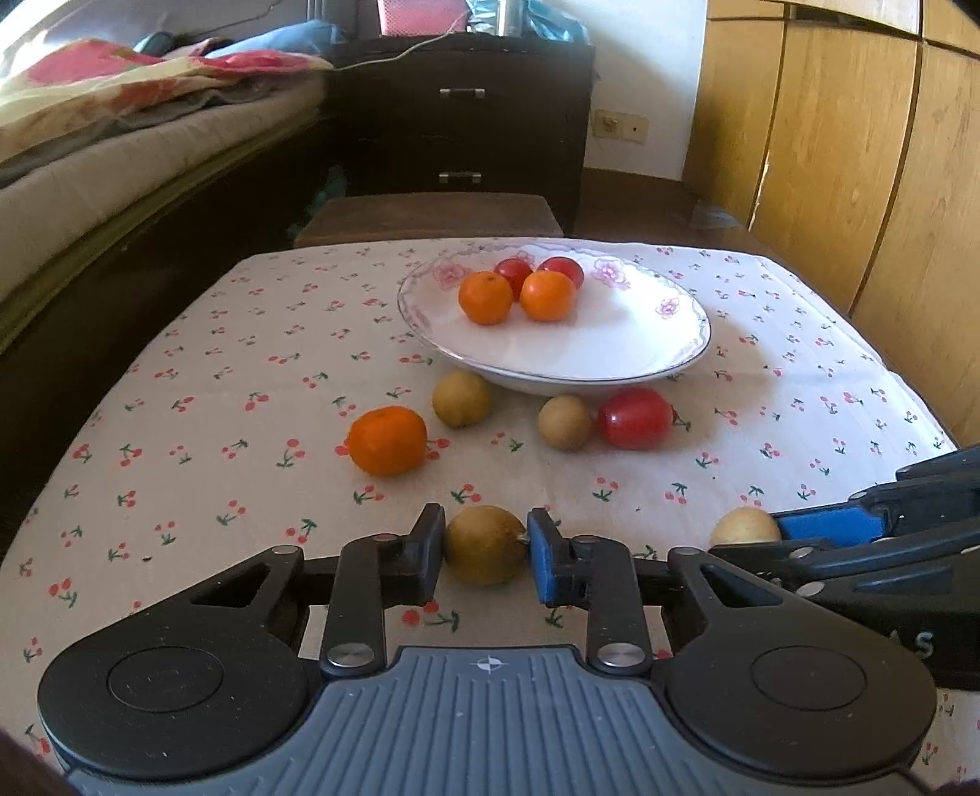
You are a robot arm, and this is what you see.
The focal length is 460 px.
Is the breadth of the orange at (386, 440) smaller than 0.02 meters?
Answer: No
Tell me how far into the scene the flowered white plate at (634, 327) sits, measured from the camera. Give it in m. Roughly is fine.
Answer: I'd say 0.29 meters.
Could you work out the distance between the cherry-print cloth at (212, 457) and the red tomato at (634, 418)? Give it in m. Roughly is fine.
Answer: Looks like 0.20 meters.
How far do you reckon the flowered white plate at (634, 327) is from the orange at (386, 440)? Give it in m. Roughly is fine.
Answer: About 0.19 meters, straight-line.
